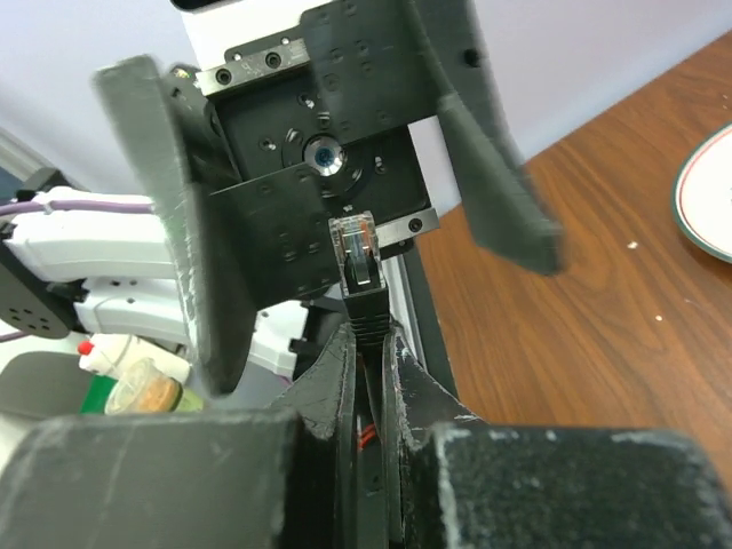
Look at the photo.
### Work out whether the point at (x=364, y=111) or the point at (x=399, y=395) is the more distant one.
point at (x=364, y=111)

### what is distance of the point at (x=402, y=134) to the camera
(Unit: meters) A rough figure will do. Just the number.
0.19

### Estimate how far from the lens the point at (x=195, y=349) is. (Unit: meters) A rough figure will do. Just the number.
0.11

